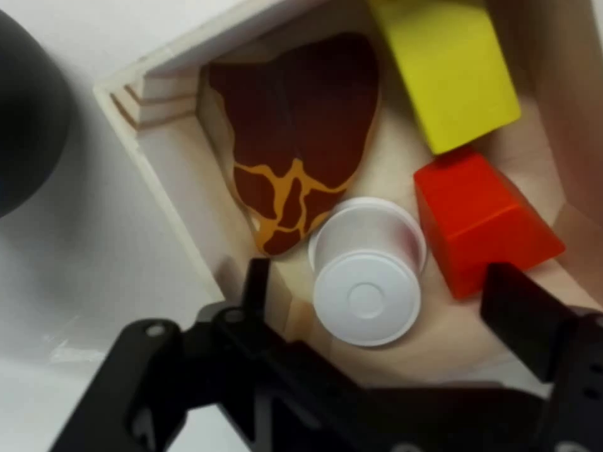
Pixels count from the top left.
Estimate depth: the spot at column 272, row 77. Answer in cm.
Estimated at 16.8 cm.
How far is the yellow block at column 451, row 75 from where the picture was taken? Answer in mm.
The yellow block at column 451, row 75 sits about 148 mm away.
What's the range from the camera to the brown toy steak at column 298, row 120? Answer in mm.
Estimated at 171 mm.
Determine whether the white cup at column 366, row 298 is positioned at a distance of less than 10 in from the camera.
Yes.
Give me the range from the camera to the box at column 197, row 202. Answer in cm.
16.6 cm.
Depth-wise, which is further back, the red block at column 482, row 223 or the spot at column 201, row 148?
That would be the spot at column 201, row 148.
